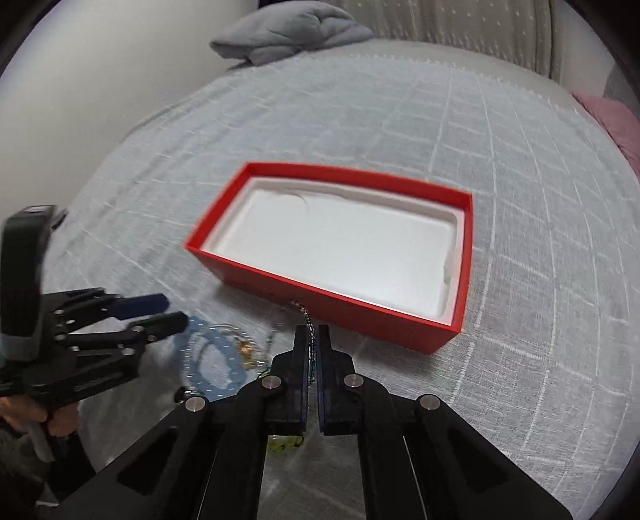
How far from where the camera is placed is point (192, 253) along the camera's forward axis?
16.1cm

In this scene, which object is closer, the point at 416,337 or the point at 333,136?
the point at 416,337

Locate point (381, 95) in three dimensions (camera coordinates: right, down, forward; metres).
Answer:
(0.122, -0.310, 0.344)

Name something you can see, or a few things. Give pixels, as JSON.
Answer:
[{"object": "bed", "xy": [520, 200]}, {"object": "thin beaded chain", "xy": [307, 320]}, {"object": "red box", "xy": [460, 320]}]

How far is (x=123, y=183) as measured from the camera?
39.4cm

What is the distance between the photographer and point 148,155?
1.426 ft

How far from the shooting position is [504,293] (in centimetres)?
14.7

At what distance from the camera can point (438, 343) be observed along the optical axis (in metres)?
0.121

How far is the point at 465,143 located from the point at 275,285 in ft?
0.971

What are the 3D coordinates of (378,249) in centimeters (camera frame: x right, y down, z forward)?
(4.1, -1.3, 15.0)

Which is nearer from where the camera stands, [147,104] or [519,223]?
[519,223]

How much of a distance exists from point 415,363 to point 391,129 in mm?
283

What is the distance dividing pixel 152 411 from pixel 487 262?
0.311m

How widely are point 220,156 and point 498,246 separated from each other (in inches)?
14.51

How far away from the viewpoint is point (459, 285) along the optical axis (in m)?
0.123

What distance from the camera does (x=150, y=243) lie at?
0.851 ft

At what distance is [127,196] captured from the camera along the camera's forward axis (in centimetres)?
35.4

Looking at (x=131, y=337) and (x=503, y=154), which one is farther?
(x=503, y=154)
